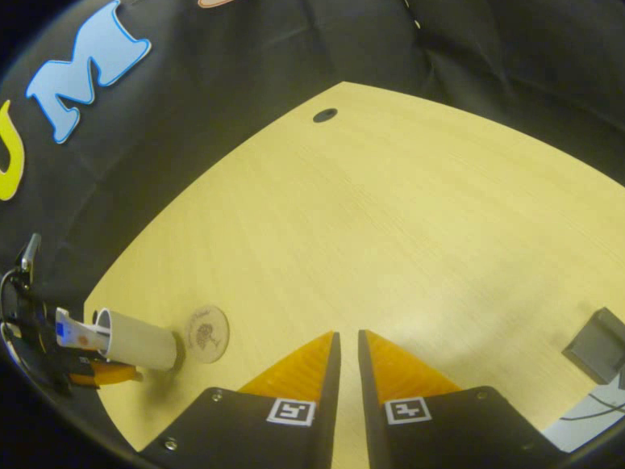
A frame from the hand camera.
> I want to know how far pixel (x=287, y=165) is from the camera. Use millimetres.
483 millimetres
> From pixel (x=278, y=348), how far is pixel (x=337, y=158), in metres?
0.333 metres
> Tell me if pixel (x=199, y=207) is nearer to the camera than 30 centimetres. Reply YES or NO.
NO
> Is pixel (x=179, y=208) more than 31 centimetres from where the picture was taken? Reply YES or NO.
YES
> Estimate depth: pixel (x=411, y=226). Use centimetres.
28.1 centimetres
